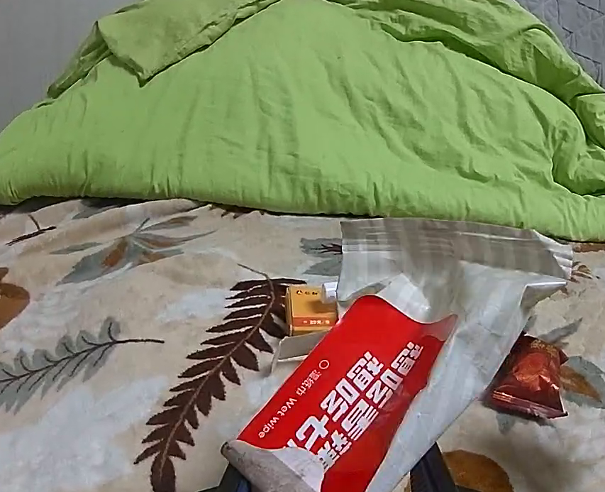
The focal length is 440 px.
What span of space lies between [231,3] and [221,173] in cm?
30.5

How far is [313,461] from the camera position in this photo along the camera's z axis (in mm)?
88

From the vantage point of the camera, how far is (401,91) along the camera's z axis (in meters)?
0.608

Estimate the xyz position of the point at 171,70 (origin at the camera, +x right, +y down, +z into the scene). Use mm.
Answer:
(-184, -254, 565)

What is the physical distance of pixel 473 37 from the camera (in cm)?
67.6

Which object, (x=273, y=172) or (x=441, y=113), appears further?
(x=441, y=113)

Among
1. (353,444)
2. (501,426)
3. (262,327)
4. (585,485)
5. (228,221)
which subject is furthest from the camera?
(228,221)

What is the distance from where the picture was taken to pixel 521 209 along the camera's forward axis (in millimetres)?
518

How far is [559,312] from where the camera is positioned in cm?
34.1

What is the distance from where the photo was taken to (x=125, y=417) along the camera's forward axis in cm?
21.9

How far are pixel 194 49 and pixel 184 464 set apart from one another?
560 mm

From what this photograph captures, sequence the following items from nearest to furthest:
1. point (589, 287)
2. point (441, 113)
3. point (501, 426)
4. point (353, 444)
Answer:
1. point (353, 444)
2. point (501, 426)
3. point (589, 287)
4. point (441, 113)

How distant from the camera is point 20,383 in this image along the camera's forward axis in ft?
0.793

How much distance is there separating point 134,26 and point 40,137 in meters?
0.231

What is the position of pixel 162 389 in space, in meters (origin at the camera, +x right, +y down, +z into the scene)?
(-0.085, 0.082, 0.241)

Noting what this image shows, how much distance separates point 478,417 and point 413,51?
0.620 metres

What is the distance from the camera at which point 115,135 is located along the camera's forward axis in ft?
1.727

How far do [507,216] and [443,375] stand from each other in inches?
19.32

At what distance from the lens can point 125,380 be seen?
24.5 cm

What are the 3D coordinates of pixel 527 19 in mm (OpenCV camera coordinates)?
(390, -443, 652)

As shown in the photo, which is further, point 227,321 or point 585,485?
point 227,321

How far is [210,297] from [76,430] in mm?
153

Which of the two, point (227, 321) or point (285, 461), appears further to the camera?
point (227, 321)
